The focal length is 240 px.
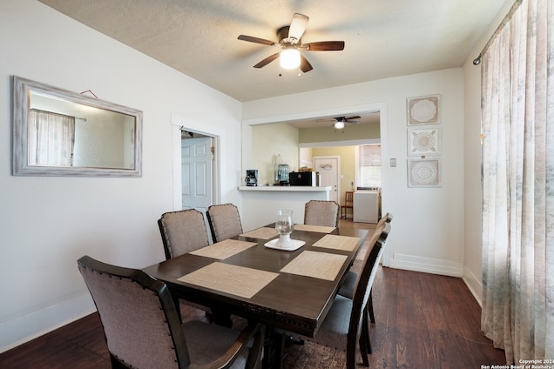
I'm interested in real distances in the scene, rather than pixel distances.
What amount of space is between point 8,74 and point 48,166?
66 centimetres

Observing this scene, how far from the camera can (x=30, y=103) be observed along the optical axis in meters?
1.78

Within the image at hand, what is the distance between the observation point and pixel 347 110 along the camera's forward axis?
344 centimetres

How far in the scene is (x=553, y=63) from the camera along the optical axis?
1.11 meters

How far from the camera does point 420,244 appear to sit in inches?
122

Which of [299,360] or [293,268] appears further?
[299,360]

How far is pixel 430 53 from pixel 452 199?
5.57 feet

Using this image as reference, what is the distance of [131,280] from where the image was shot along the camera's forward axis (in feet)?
2.19

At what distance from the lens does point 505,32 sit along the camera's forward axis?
1632mm

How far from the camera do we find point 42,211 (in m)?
1.85

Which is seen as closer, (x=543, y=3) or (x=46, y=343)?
(x=543, y=3)

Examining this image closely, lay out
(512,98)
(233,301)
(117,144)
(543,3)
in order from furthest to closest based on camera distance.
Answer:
1. (117,144)
2. (512,98)
3. (543,3)
4. (233,301)

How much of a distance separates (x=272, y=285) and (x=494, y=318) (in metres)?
1.64

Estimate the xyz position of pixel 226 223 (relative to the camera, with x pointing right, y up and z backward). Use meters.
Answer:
(-0.48, -0.37, -2.30)

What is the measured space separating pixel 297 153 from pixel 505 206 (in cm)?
548

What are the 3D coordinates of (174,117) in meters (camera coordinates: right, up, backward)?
(-1.24, 0.81, -2.92)

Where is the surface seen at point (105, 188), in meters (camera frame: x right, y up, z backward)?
(-1.58, -0.04, -2.24)

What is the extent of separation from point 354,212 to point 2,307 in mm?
6693

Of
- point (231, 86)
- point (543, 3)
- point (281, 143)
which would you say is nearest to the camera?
point (543, 3)

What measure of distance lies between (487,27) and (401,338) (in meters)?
2.67

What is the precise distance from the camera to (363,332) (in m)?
1.54

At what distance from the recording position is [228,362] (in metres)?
0.83
